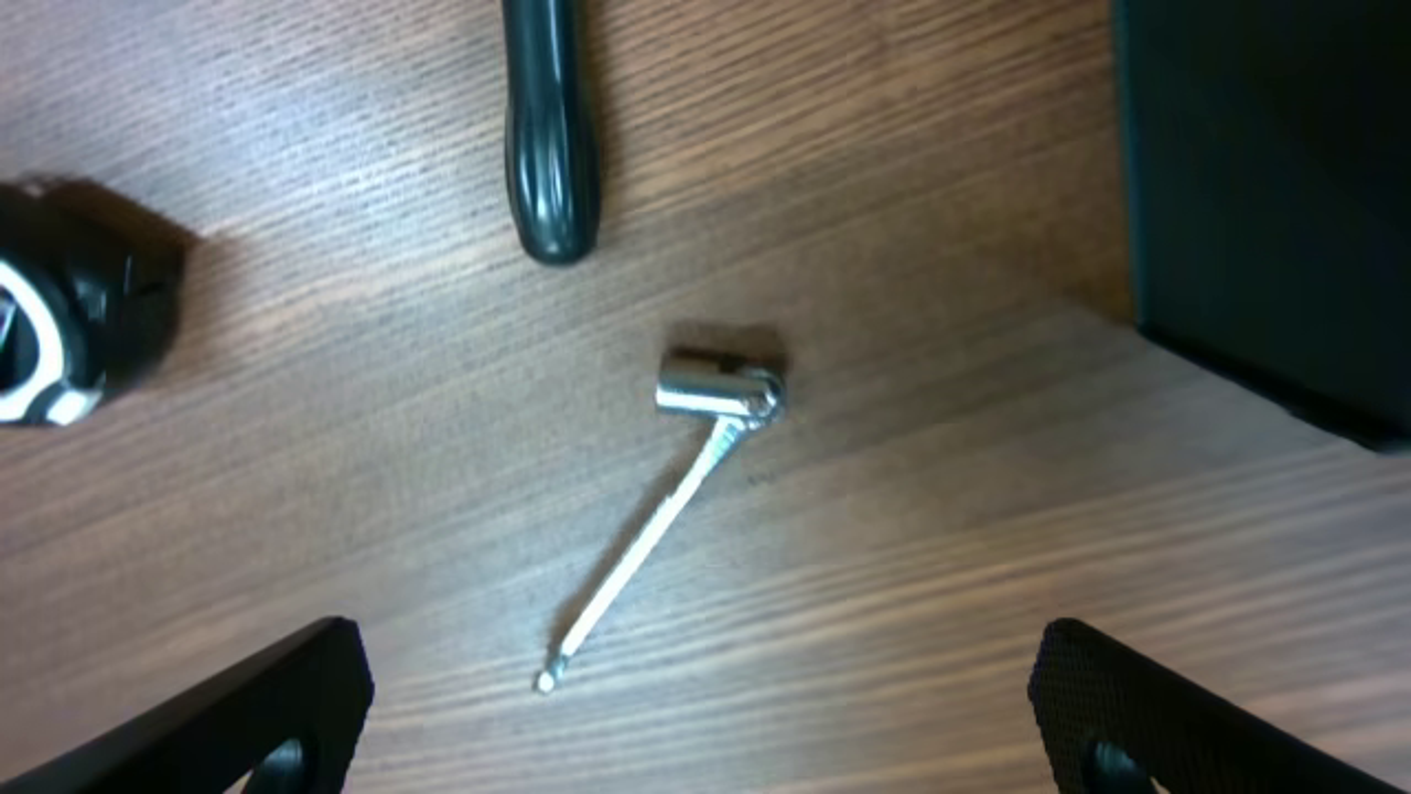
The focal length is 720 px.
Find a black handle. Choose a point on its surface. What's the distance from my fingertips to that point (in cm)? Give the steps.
Where the fingertips would meet: at (700, 652), depth ~ 9.5 cm
Black handle: at (552, 142), depth ~ 16.2 cm
Ahead = object depth - fingertip depth = 16.2 - 9.5 = 6.7 cm
Right of the fingertips ~ -3.4 cm
Down from the fingertips ~ -9.2 cm
Total distance = sqrt(ahead**2 + right**2 + down**2) = sqrt(6.7**2 + (-3.4)**2 + (-9.2)**2) = 11.9 cm
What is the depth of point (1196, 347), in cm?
17.1
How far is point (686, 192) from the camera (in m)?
0.18
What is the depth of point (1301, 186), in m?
0.12
